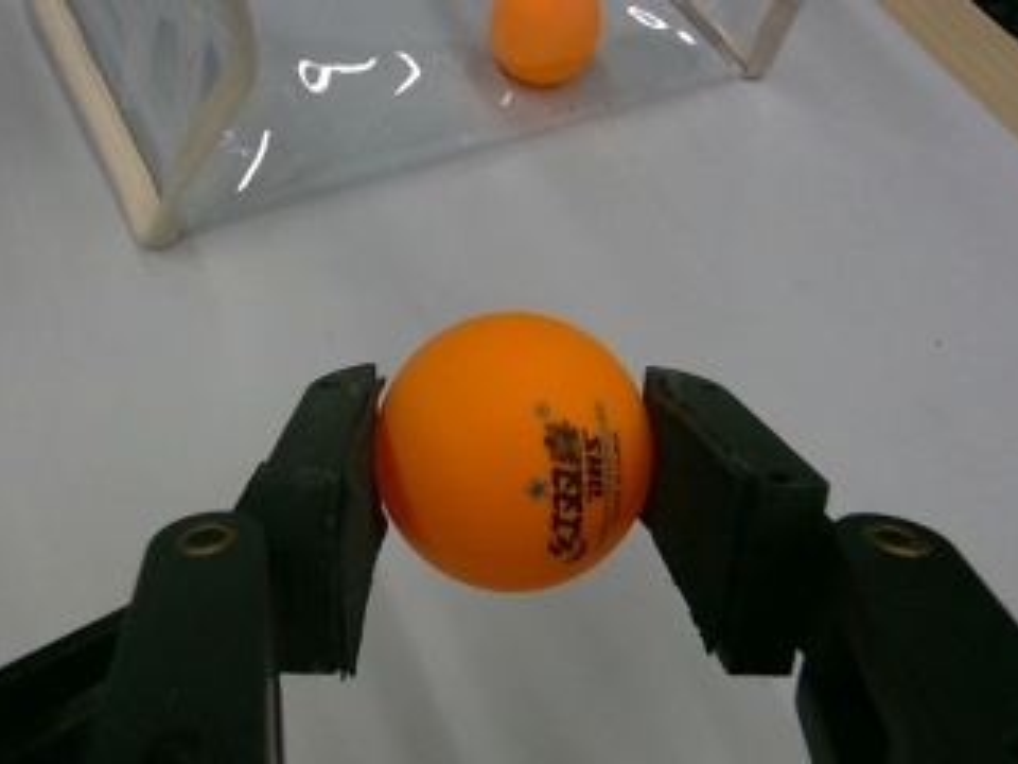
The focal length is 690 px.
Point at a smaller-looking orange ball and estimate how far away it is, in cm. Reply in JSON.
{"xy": [561, 52], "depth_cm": 24.1}
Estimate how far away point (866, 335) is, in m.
0.23
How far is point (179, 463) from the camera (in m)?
0.18
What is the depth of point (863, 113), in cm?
28.0
